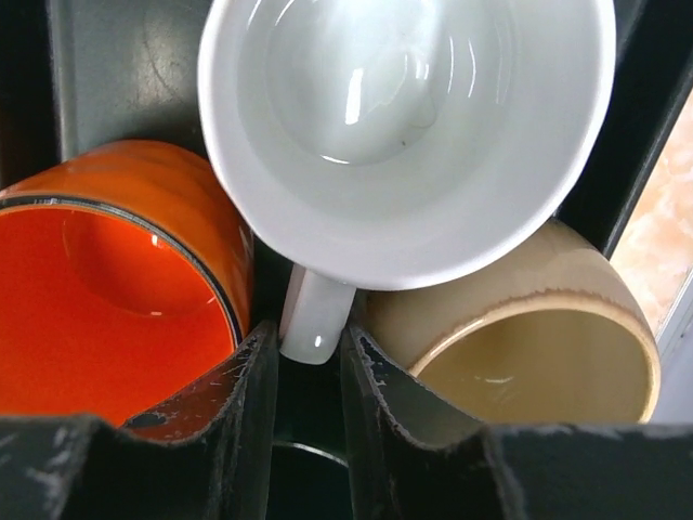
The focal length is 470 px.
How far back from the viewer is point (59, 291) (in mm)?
172

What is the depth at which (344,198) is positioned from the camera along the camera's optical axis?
134mm

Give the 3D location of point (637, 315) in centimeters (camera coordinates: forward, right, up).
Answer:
(13.2, 8.0, -1.5)

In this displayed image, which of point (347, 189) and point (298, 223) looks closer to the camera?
point (298, 223)

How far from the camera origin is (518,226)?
4.33 inches

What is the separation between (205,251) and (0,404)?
84 millimetres

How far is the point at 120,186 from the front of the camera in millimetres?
115

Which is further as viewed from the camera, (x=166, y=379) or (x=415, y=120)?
(x=166, y=379)

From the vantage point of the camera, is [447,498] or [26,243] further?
[26,243]

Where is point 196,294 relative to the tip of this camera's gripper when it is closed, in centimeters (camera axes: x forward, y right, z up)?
(5.4, -5.4, 0.6)

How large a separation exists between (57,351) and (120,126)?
0.09m

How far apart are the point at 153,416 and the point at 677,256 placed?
0.25m

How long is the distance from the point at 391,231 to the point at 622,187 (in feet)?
0.39

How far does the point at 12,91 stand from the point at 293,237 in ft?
0.40

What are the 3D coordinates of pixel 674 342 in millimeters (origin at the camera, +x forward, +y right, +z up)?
(304, 207, -53)

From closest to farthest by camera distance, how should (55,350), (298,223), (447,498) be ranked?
(447,498) → (298,223) → (55,350)

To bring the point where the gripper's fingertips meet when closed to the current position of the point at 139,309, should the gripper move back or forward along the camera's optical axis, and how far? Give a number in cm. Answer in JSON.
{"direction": "forward", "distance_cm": 5.2}

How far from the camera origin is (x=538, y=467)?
3.2cm

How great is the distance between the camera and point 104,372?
16.9 centimetres

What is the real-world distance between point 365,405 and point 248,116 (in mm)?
72

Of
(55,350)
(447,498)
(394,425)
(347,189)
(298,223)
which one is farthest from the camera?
(55,350)

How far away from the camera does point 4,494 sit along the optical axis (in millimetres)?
29

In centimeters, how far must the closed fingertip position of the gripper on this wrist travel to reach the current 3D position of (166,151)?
8.1

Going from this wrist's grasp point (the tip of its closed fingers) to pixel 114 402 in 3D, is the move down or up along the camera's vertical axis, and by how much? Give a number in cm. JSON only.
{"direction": "down", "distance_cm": 2.9}

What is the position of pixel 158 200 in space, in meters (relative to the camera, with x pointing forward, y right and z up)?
(0.117, -0.048, 0.015)

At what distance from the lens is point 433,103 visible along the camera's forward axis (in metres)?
0.14

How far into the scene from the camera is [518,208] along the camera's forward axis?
4.43 inches
